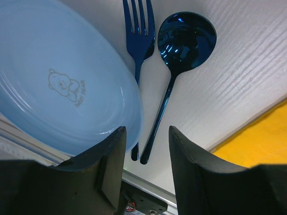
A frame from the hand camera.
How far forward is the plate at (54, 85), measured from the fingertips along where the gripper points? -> 6.9 centimetres
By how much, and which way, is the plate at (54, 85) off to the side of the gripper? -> 10.9 centimetres left
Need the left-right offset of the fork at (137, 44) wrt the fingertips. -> 0.8 centimetres left
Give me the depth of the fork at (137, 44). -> 14.3 centimetres
